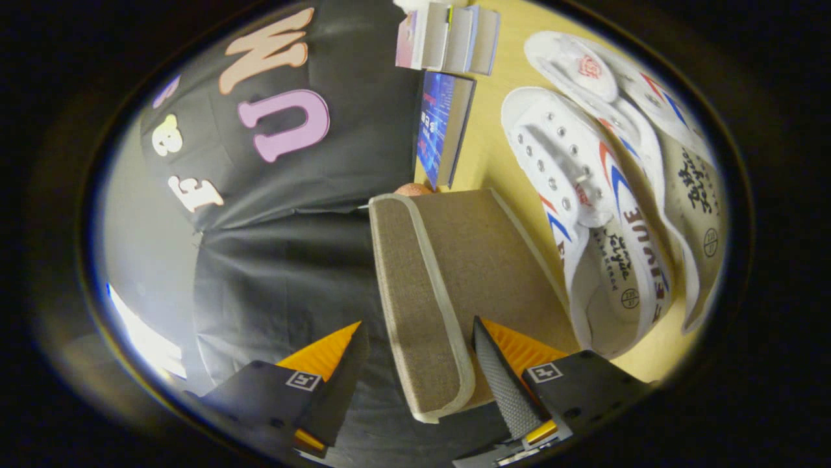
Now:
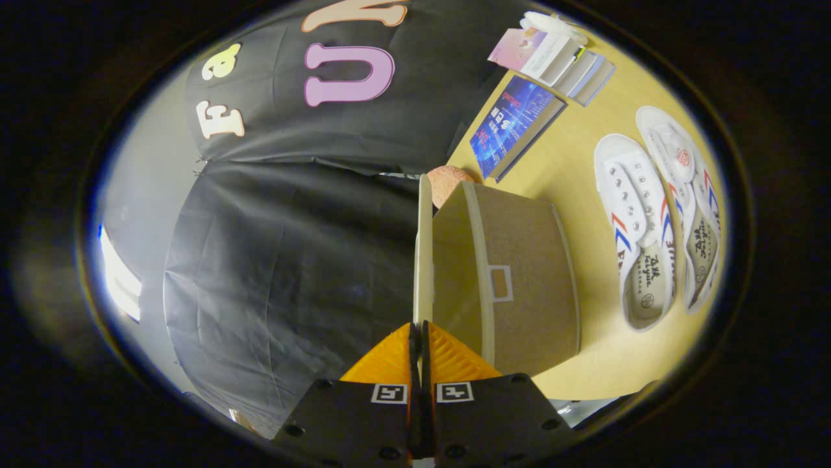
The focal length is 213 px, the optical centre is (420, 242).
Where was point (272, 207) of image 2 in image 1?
[271, 263]
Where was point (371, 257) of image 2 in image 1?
[370, 290]
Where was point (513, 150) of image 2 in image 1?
[447, 151]
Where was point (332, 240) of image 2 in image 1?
[330, 281]
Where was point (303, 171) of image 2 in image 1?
[288, 223]
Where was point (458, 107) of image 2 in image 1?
[402, 123]
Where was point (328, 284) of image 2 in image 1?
[338, 323]
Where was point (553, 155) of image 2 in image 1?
[481, 142]
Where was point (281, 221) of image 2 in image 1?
[281, 274]
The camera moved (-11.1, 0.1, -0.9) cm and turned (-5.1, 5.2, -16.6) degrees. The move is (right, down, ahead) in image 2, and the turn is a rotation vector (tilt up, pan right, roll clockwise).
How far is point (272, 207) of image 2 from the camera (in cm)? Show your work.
In image 1: (271, 263)
Lens distortion: too large to triangulate
Estimated depth ≈ 70.3 cm
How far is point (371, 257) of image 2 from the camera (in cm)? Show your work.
In image 1: (370, 290)
Lens distortion: too large to triangulate
Estimated depth ≈ 74.5 cm
